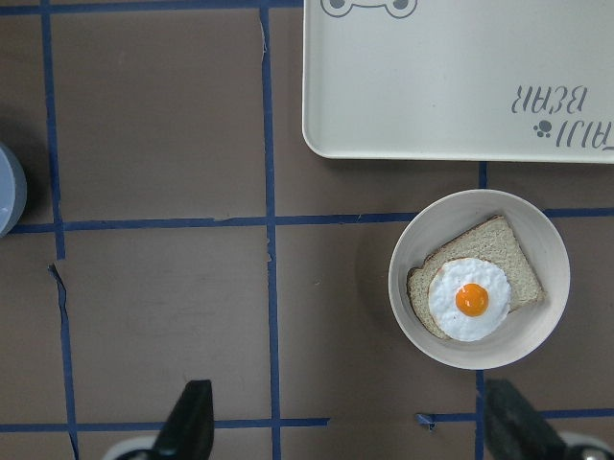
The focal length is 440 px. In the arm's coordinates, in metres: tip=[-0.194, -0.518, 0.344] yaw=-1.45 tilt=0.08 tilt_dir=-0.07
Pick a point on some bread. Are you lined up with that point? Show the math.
Bread: at (491, 241)
Where the gripper would land: (318, 271)
Error right in the image ~ 0.189 m
Error up in the image ~ 0.030 m
Image right, in the arm's axes = (cos(yaw), sin(yaw)) = (cos(-1.45), sin(-1.45)) = (0.121, -0.993)
Image up, in the arm's axes = (-sin(yaw), cos(yaw)) = (0.993, 0.121)
Move = error right * image right + error up * image up = 0.189 * (0.121, -0.993) + 0.030 * (0.993, 0.121) = (0.053, -0.184) m
New position = tip + move = (-0.194, -0.518) + (0.053, -0.184) = (-0.141, -0.702) m
Distance to move = sqrt(0.053**2 + (-0.184)**2) = 0.191 m
Lined up (within 0.02 m)? 0.191 >= 0.02, so no
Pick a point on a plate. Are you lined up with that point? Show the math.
Plate: at (451, 216)
Where the gripper would land: (318, 271)
Error right in the image ~ 0.146 m
Error up in the image ~ 0.060 m
Image right, in the arm's axes = (cos(yaw), sin(yaw)) = (cos(-1.45), sin(-1.45)) = (0.121, -0.993)
Image up, in the arm's axes = (-sin(yaw), cos(yaw)) = (0.993, 0.121)
Move = error right * image right + error up * image up = 0.146 * (0.121, -0.993) + 0.060 * (0.993, 0.121) = (0.077, -0.138) m
New position = tip + move = (-0.194, -0.518) + (0.077, -0.138) = (-0.117, -0.656) m
Distance to move = sqrt(0.077**2 + (-0.138)**2) = 0.158 m
Lined up (within 0.02 m)? 0.158 >= 0.02, so no
